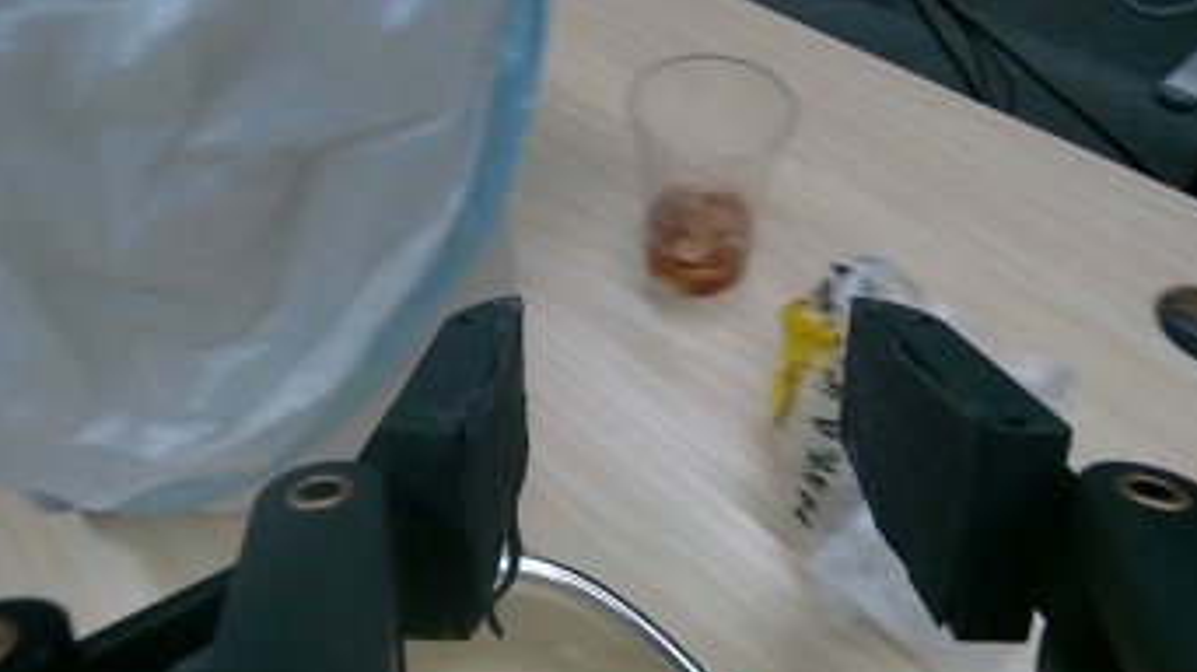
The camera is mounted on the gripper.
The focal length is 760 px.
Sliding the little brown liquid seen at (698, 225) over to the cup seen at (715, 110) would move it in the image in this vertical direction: up.
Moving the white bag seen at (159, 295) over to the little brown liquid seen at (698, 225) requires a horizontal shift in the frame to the right.
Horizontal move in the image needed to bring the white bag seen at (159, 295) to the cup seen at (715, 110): right.
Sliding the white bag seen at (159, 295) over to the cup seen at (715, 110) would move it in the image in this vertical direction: up.
